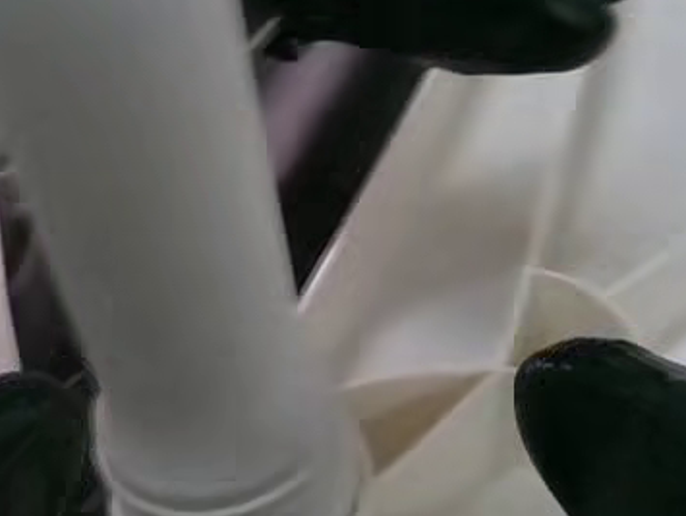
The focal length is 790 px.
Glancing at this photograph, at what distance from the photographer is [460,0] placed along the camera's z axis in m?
0.15

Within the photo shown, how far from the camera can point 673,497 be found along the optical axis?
0.244 ft

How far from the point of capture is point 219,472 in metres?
0.15

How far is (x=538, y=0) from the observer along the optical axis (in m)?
0.15

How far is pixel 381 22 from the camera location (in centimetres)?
16.0

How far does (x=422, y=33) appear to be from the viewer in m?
0.16

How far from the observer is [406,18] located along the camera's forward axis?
0.16m

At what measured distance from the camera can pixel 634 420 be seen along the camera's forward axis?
3.26 inches

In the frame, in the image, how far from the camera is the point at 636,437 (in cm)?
8.2
